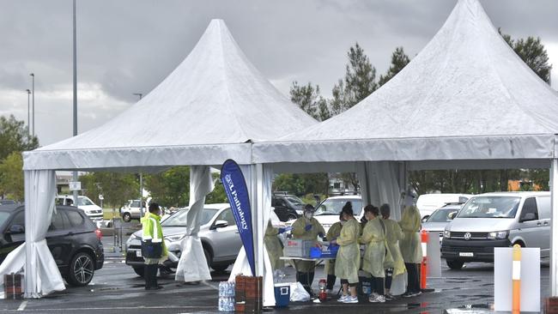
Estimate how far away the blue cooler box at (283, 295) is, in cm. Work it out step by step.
Opposite edges: (282, 283), (282, 308)
Physical size ≈ 39.5 cm
Size in the image = 308 − 283 = 25 px
Focal length ≈ 980 px
Distance = focal length × physical size / size in the image = 980 × 39.5 / 25 = 1548.4 cm
